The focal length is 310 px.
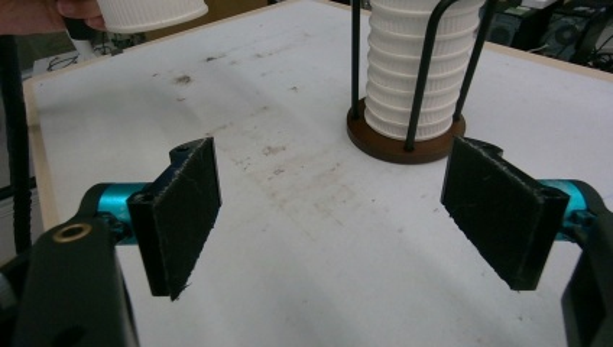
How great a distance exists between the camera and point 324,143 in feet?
0.959

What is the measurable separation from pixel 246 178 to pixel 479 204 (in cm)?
20.1

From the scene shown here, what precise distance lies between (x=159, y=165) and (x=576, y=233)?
29.3 centimetres

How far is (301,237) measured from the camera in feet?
0.715

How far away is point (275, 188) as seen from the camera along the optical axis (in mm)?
254

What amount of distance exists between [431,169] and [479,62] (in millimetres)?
219

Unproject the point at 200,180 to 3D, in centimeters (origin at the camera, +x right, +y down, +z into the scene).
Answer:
(-3.2, 0.2, 9.5)

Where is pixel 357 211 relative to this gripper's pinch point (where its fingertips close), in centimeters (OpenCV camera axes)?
(2.9, 2.0, 11.8)

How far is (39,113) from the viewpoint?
14.96 inches

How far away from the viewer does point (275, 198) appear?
0.246 meters

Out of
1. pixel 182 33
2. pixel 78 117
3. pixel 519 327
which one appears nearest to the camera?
pixel 519 327

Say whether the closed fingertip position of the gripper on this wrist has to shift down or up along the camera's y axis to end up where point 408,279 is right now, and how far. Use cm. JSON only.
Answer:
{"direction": "down", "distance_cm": 5.6}

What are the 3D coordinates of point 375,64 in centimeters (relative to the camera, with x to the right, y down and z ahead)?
(5.4, -8.6, 24.6)

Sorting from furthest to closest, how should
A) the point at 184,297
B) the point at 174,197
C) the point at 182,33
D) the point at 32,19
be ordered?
the point at 182,33, the point at 32,19, the point at 184,297, the point at 174,197

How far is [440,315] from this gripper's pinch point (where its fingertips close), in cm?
11.3

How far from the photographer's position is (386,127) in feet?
0.879

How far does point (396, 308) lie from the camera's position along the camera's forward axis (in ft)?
0.582

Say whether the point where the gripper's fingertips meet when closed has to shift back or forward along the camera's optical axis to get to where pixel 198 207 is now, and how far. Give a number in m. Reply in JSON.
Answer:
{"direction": "back", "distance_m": 0.019}

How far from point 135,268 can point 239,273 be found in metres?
0.072

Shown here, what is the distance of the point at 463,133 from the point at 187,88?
1.053 ft

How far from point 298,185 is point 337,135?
0.242ft

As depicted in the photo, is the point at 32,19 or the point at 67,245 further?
the point at 32,19

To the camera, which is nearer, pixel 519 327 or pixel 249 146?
pixel 519 327

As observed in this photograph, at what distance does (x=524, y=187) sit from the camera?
0.074 metres

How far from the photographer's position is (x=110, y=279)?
0.054m

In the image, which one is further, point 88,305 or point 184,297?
point 184,297

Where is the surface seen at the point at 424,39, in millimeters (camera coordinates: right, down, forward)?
(75, -85, 197)
